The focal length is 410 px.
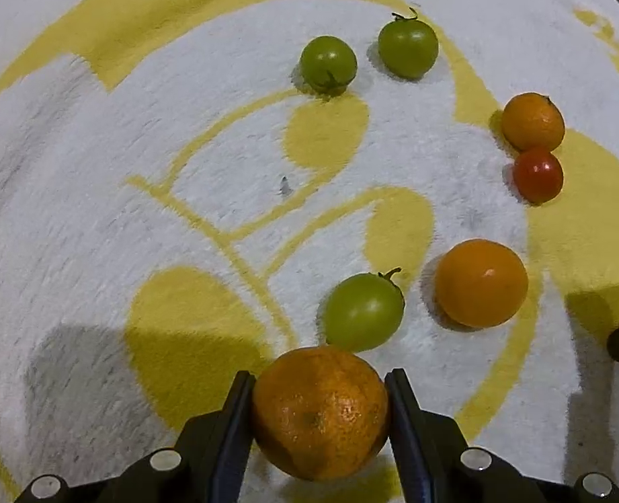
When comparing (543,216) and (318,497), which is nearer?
(318,497)

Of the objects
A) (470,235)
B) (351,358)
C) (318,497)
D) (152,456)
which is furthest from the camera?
(470,235)

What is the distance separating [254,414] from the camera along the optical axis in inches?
3.94

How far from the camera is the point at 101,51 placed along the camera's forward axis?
186 millimetres

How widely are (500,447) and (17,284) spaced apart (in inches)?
8.71

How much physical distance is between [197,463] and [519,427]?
0.494ft

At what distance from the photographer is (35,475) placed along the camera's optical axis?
11.8 cm

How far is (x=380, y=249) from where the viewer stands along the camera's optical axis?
17.9 cm

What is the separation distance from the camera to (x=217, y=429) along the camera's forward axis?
86 mm

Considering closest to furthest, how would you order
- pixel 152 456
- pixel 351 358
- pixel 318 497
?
pixel 152 456 < pixel 351 358 < pixel 318 497

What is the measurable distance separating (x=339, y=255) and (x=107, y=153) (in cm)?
11.5

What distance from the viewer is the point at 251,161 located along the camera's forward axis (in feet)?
0.602

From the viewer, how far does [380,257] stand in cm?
17.8

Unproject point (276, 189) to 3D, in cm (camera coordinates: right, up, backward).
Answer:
(-1.5, 2.7, -18.1)

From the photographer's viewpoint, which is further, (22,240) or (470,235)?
(470,235)

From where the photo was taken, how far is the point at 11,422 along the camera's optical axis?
123 mm

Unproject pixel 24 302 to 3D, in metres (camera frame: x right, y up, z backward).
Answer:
(-0.119, -0.019, -0.141)

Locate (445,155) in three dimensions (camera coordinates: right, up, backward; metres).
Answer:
(0.071, 0.051, -0.205)

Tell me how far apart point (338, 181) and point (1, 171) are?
0.164m

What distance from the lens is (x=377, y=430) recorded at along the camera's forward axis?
0.097 meters

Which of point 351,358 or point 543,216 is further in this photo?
point 543,216

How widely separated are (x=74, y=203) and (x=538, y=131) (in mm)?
233

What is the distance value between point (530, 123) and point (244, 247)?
0.534 feet
